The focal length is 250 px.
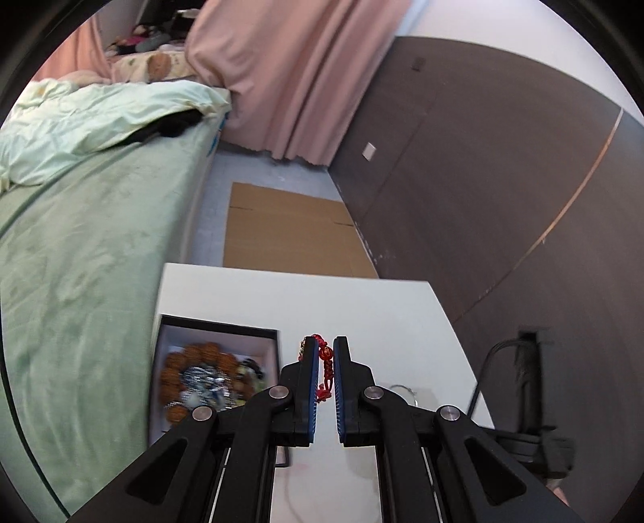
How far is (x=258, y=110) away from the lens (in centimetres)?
119.6

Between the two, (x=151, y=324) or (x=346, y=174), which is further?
(x=346, y=174)

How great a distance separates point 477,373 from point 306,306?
2.150 feet

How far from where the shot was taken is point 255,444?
0.173 feet

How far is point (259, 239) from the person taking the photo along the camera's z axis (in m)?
1.01

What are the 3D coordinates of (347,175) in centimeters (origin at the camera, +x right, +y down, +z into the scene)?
(14.9, -65.1, 145.2)

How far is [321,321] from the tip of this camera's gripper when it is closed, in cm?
17.4

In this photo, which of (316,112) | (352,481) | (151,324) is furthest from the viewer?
(316,112)

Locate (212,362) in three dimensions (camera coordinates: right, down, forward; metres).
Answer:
(-0.100, 0.074, 0.197)

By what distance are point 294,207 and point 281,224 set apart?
0.18 meters

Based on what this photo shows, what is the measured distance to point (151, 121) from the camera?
406 mm

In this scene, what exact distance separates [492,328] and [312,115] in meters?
1.47

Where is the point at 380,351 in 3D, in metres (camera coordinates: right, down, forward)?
(0.074, 0.094, 0.308)

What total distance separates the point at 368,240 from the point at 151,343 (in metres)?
1.14

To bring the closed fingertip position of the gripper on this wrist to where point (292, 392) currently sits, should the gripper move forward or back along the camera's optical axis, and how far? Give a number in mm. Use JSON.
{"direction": "back", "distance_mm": 52}

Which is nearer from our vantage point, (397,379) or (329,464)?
(329,464)

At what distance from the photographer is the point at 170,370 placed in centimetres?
16.6

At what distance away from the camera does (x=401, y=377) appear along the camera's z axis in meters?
0.29

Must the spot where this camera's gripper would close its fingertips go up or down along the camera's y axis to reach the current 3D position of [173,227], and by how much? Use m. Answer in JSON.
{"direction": "up", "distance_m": 0.117}

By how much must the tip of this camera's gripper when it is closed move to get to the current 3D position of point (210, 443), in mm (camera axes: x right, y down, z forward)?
(-32, 12, -77)

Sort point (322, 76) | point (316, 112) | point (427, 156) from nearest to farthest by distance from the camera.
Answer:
1. point (427, 156)
2. point (322, 76)
3. point (316, 112)

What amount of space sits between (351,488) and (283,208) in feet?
3.94

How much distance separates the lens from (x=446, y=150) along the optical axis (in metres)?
0.78

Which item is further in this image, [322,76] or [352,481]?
[322,76]

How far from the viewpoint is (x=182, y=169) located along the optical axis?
41.8 centimetres

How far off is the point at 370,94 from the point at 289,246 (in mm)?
1147

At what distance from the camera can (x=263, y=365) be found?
22.0cm
